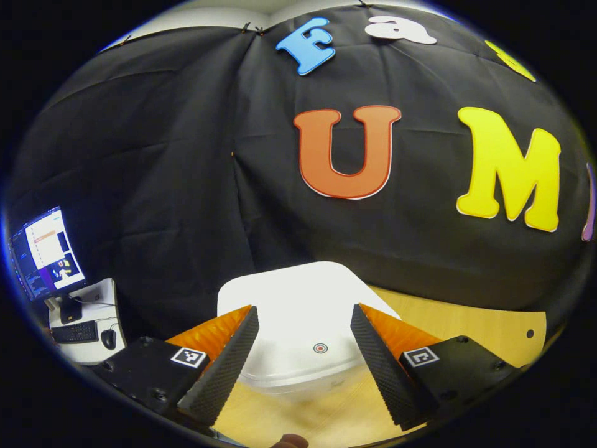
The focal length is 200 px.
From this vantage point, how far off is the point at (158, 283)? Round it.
roughly 0.62 m
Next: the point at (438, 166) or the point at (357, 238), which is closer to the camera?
the point at (438, 166)
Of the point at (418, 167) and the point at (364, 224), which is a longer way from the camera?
the point at (364, 224)
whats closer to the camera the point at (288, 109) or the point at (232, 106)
the point at (288, 109)
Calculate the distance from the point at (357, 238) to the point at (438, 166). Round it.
roughly 0.29 m
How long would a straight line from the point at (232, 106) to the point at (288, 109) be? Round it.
roughly 0.30 m
